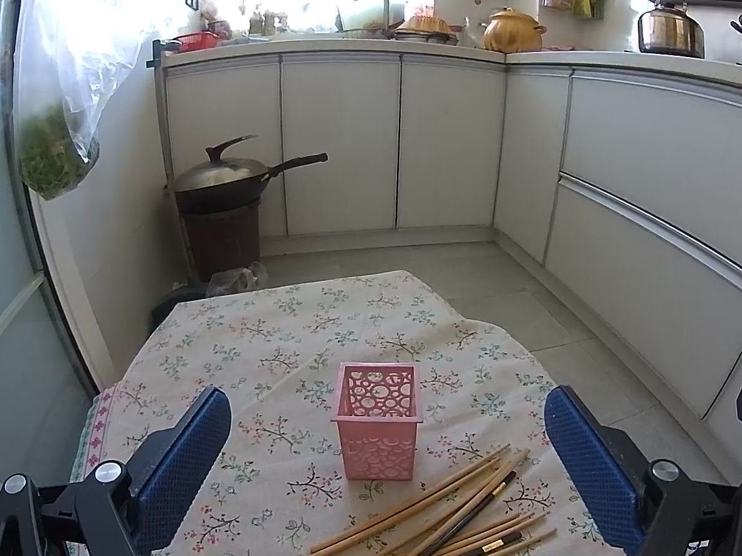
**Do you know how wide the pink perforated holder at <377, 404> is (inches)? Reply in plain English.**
The width across the pink perforated holder at <377, 404> works out to 2.8 in.

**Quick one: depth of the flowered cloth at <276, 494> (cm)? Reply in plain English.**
The flowered cloth at <276, 494> sits 33.2 cm from the camera.

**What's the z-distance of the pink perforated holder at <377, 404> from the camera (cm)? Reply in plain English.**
The z-distance from the camera to the pink perforated holder at <377, 404> is 38.2 cm.

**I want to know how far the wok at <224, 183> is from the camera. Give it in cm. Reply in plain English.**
The wok at <224, 183> has a depth from the camera of 92.4 cm.

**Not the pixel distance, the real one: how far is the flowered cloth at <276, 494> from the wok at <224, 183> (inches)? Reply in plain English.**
The straight-line distance between the flowered cloth at <276, 494> and the wok at <224, 183> is 32.4 in.

